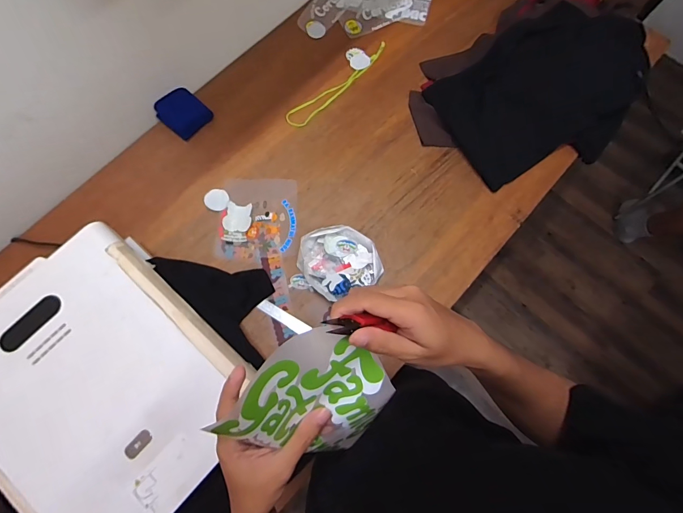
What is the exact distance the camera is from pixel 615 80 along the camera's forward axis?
36.20 inches

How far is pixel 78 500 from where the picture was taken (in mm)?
575

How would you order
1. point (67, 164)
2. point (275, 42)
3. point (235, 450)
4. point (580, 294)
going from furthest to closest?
point (580, 294) → point (275, 42) → point (67, 164) → point (235, 450)

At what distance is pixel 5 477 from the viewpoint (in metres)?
0.58

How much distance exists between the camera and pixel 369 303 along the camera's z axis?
290 millimetres

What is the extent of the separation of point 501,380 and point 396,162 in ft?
2.27

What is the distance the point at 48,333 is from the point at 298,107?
2.520ft

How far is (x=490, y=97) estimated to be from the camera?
2.944 feet

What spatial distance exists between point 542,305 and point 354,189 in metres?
1.21

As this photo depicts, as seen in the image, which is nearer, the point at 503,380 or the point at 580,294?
the point at 503,380

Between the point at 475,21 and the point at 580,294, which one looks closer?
the point at 475,21

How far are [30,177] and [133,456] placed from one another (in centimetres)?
69.2

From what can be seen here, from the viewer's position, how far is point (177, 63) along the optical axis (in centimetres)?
91.9

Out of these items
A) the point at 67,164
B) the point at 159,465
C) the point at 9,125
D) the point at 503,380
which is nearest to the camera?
the point at 503,380

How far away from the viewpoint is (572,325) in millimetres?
1646

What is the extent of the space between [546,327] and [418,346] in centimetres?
161.1

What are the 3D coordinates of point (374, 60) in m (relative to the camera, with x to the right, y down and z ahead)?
(0.095, -0.565, 1.037)

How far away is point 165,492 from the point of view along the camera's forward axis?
578mm

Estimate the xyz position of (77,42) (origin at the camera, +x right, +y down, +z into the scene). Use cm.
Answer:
(-56.6, -45.8, 76.2)

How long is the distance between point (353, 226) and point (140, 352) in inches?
20.97

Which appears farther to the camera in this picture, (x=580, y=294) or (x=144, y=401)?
(x=580, y=294)

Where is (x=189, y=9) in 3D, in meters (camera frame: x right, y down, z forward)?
(-0.363, -0.589, 0.852)

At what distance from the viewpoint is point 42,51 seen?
730mm
